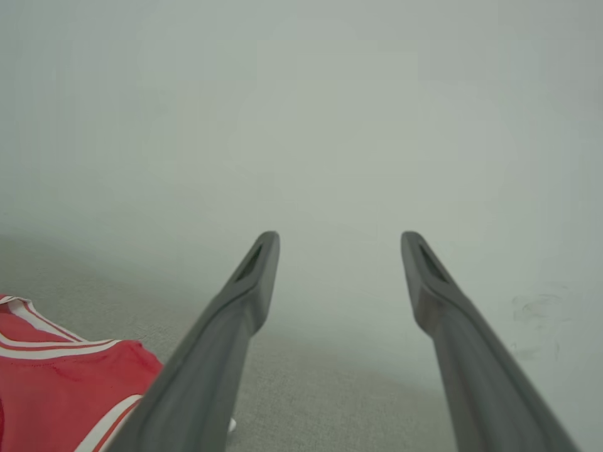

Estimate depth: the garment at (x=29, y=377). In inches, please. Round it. 11 inches
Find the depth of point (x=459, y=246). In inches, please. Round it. 20 inches
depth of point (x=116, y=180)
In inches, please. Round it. 25 inches
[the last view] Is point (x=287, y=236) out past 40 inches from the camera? nope
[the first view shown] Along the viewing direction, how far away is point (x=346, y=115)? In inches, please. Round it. 20 inches
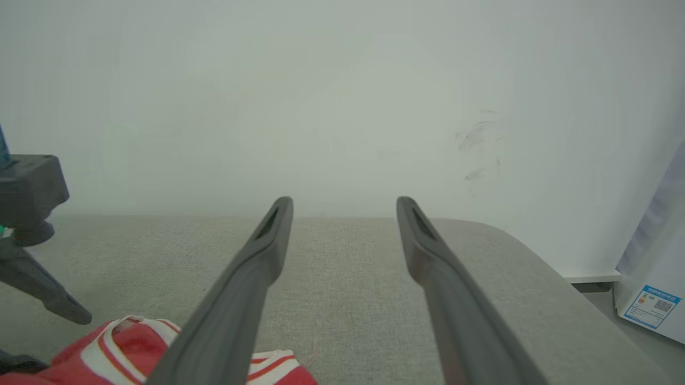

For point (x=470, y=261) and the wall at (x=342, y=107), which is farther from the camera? the wall at (x=342, y=107)
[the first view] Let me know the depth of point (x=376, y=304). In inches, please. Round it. 22 inches
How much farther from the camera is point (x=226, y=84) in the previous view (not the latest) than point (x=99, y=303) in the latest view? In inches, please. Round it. 12 inches
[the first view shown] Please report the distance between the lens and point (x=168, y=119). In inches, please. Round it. 23 inches
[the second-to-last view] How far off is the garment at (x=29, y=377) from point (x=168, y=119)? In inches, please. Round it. 18 inches
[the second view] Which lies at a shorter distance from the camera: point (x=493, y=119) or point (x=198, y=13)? point (x=198, y=13)
